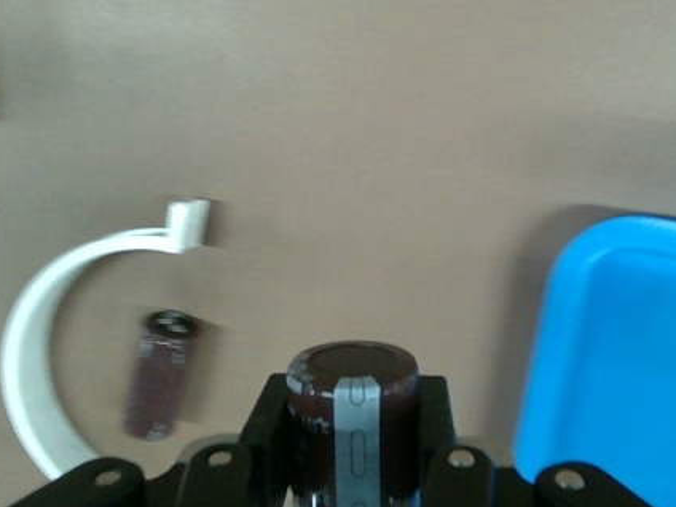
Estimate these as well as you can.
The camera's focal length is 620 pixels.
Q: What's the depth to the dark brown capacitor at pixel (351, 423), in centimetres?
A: 12.9 centimetres
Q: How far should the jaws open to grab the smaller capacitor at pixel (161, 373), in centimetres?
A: 2.8 centimetres
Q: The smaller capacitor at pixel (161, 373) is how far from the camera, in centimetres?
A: 31.3 centimetres
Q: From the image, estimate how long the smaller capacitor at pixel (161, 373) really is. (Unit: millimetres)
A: 67 millimetres
